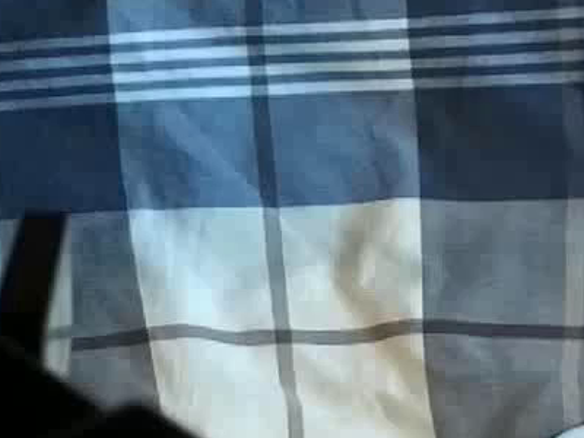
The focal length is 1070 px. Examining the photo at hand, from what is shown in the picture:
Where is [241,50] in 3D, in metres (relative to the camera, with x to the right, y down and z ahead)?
(-0.027, -0.090, 0.566)

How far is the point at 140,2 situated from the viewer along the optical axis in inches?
22.15

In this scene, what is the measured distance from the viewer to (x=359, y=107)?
572mm

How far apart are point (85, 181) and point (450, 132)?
0.649 feet

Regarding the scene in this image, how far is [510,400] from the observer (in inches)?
24.57

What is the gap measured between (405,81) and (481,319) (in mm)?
139

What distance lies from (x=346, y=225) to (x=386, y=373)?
0.091 m

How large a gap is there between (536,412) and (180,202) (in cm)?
22.9

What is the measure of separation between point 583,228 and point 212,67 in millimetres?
211

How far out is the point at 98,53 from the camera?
22.36 inches

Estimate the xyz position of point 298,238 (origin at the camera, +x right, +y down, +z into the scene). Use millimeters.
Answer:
(2, 10, 591)

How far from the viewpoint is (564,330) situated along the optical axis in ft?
1.998

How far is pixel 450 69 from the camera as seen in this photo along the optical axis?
56.8cm

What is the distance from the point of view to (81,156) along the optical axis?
22.86 inches

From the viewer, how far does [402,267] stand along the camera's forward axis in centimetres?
59.8

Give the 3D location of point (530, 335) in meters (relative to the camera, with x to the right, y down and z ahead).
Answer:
(0.127, 0.062, 0.611)

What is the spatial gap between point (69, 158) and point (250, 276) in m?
0.120

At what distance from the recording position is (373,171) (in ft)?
1.902
